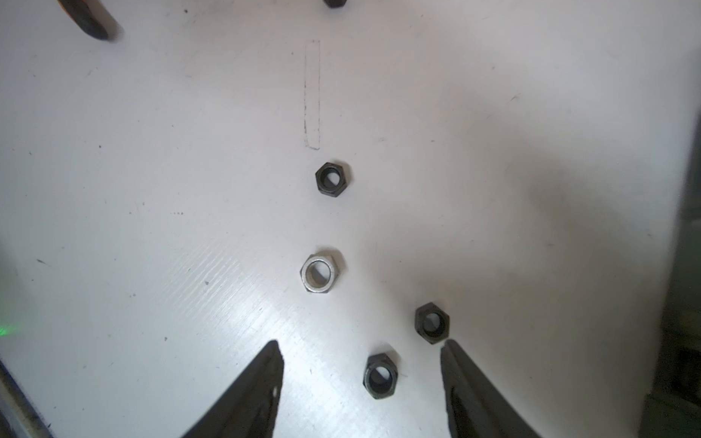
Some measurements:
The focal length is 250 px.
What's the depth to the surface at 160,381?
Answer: roughly 0.184 m
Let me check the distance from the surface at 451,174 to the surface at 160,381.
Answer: roughly 0.245 m
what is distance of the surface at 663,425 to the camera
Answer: roughly 0.142 m
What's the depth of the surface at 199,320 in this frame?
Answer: roughly 0.186 m
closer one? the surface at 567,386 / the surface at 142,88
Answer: the surface at 567,386
